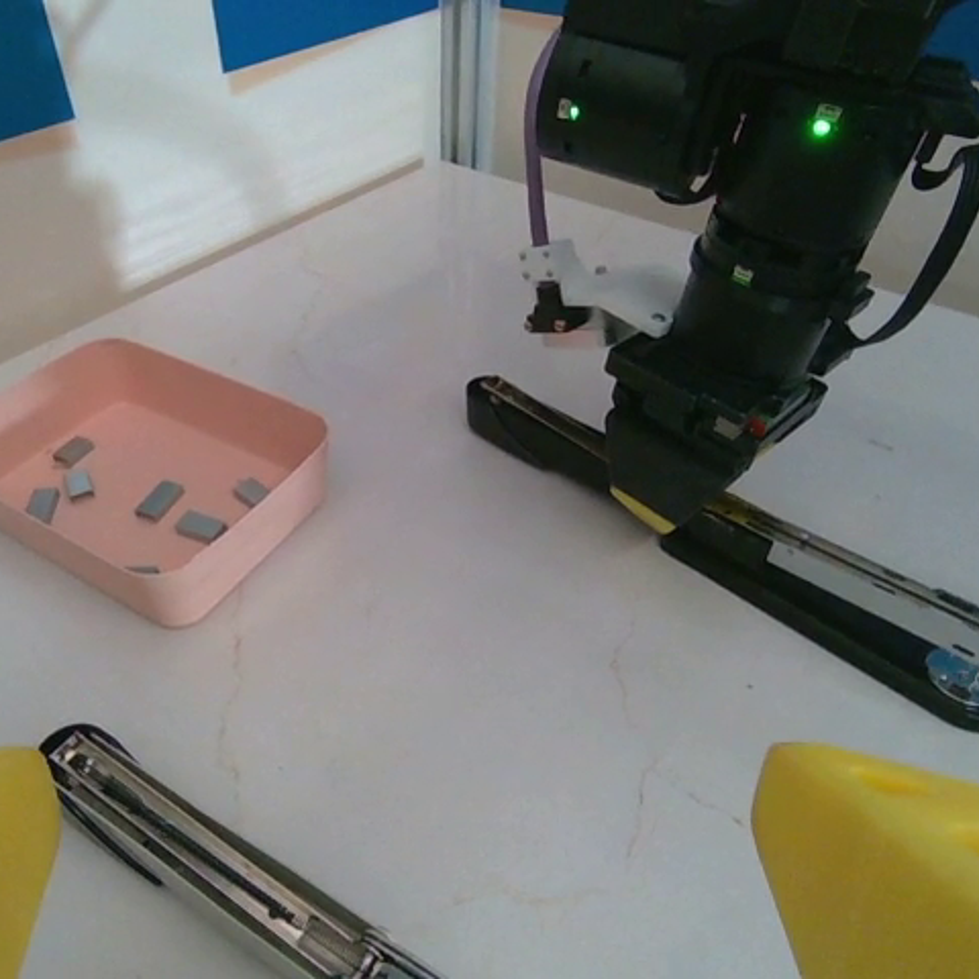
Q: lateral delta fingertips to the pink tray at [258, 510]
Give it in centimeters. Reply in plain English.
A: 6.4 cm left to line up with the pink tray.
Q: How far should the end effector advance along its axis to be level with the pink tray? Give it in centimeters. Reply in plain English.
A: 25.7 cm more.
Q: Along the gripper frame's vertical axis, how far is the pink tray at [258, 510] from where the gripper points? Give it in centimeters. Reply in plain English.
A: For the arm to point straight at the pink tray at [258, 510], its up/down shift in gripper coordinates is 9.6 cm down.
